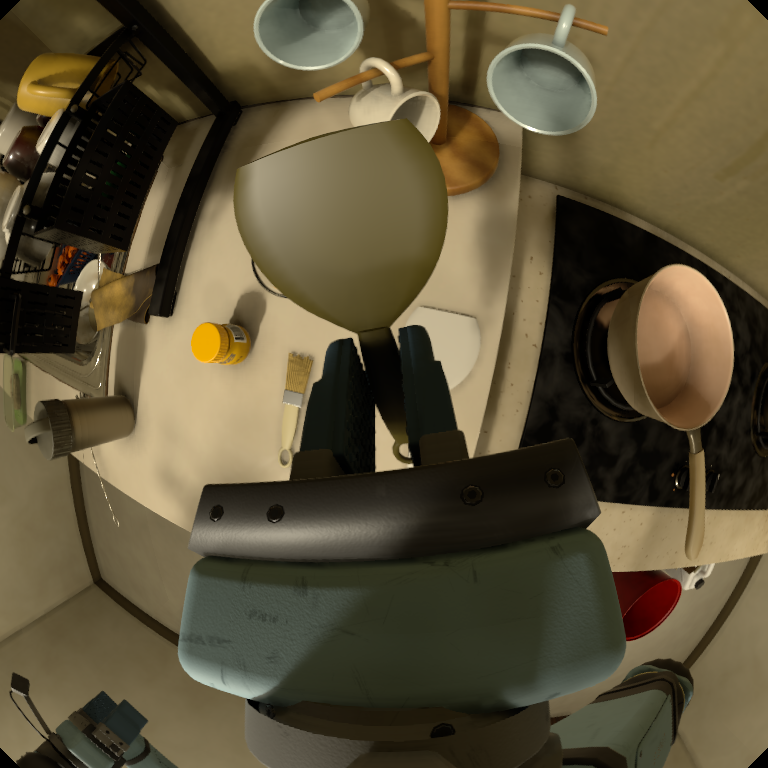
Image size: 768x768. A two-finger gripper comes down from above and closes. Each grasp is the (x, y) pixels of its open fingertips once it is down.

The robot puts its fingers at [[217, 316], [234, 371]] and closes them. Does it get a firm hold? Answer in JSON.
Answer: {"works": true}

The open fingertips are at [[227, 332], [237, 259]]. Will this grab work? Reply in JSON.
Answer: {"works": false, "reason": "finger_hits_object"}

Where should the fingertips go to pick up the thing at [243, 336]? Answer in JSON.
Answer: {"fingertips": [[221, 373], [227, 314]]}

